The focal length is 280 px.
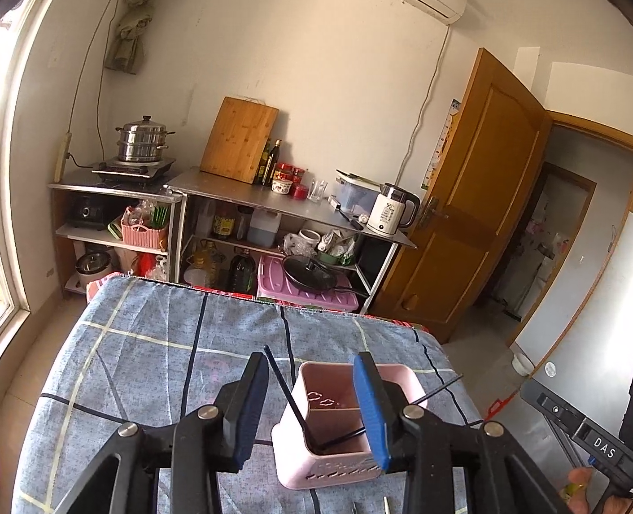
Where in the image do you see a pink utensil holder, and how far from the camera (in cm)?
(316, 463), 21.2 cm

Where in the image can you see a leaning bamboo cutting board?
[239, 140]

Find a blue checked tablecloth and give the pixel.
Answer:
(136, 356)

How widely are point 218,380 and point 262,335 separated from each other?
0.14 m

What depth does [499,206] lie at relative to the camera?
1454mm

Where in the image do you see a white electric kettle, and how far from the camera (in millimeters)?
(390, 210), 1253 millimeters

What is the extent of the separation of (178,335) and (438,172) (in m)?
1.38

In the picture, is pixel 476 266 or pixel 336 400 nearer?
pixel 336 400

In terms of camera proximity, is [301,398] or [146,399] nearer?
[301,398]

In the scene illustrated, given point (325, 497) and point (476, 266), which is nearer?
point (325, 497)

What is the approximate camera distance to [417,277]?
159.6 centimetres

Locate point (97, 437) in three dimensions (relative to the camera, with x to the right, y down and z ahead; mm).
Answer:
(-267, 206, 197)

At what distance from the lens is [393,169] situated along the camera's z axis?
1.63 metres

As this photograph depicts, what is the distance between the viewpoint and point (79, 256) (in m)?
1.14

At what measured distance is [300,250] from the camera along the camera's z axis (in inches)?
61.39

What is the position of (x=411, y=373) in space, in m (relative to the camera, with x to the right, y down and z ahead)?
(0.119, 0.142, 0.306)

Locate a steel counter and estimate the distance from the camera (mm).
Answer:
(244,194), 1202 mm

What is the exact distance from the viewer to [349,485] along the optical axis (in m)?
0.26

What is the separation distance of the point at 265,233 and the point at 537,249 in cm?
355.6

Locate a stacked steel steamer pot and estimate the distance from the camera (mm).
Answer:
(142, 143), 1009 mm

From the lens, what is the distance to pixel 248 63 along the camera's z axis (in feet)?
3.98

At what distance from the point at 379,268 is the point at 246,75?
1.30 m

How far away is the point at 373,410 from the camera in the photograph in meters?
0.08
